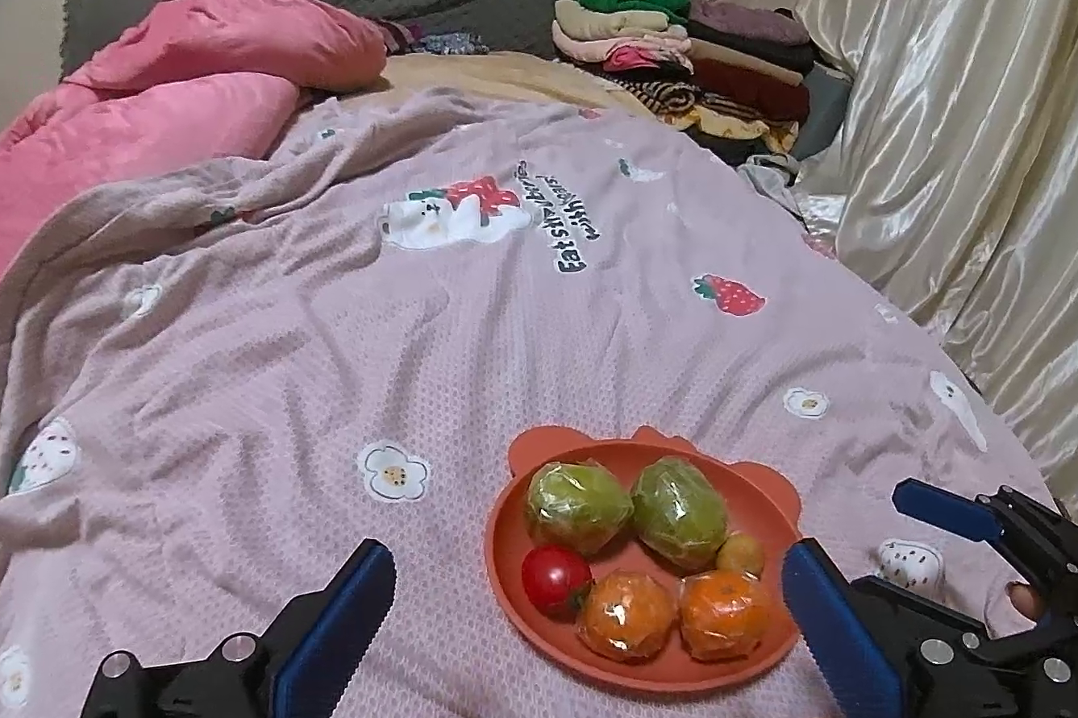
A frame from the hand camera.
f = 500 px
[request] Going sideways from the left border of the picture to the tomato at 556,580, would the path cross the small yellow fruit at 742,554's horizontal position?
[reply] no
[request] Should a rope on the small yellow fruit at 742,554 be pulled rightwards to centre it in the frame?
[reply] no
